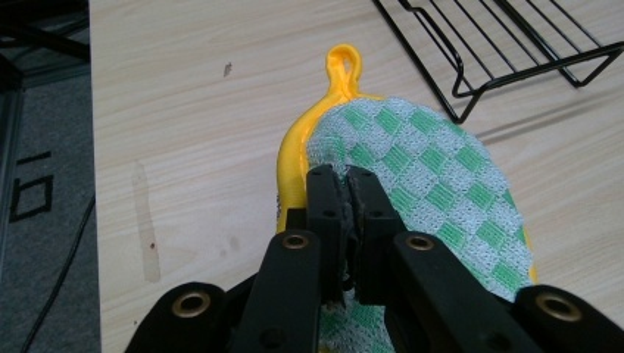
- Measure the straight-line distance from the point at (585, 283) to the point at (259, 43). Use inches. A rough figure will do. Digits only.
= 11
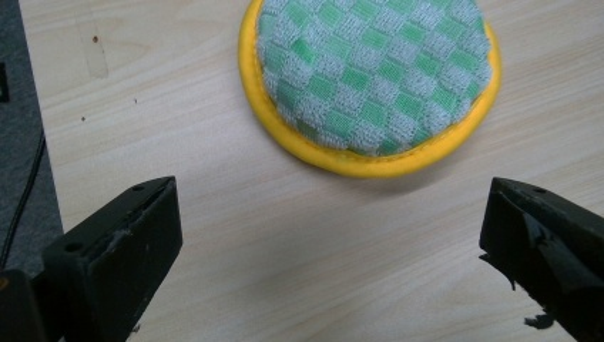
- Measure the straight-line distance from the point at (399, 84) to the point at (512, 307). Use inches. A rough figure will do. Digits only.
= 4
